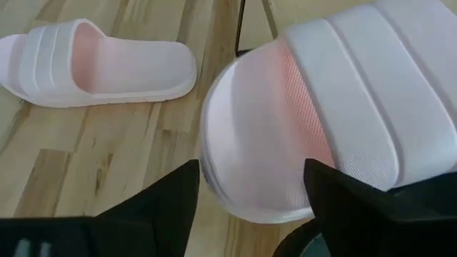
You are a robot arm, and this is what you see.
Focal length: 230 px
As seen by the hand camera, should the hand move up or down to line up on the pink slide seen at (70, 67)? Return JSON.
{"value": "up"}
